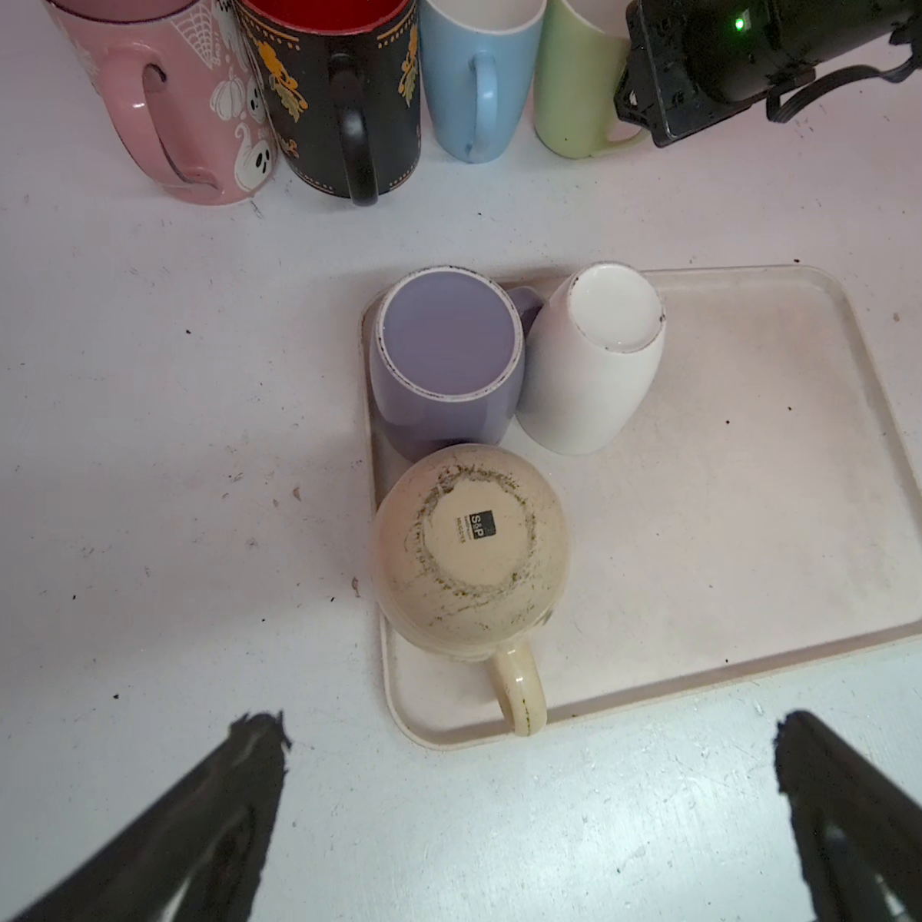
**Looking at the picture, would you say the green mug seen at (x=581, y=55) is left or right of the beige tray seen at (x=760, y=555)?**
left

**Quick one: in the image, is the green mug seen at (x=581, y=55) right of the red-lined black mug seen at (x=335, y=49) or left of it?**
right

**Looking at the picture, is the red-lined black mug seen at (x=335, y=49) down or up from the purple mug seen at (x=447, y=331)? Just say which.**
up

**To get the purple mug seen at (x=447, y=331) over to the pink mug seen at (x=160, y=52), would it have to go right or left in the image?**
left

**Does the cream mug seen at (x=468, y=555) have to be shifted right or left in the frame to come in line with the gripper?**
right

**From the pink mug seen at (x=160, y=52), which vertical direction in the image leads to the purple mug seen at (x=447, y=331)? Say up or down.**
down

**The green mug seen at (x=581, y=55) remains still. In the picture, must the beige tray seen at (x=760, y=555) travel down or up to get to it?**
up

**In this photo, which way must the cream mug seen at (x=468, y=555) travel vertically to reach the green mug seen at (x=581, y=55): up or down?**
up

